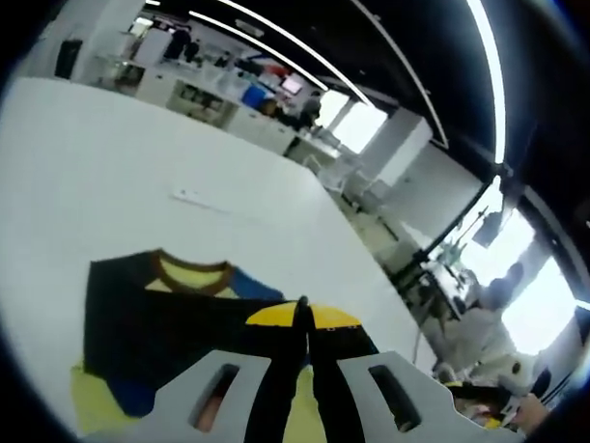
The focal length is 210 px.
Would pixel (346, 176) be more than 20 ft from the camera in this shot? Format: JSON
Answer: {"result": false}
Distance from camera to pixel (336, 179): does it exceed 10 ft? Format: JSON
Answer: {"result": false}
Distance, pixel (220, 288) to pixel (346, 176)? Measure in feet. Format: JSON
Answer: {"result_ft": 8.1}
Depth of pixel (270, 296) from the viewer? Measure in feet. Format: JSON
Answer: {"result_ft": 1.2}
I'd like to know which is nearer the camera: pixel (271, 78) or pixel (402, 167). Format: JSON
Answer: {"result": "pixel (402, 167)"}
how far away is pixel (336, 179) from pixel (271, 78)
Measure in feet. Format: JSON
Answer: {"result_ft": 16.3}
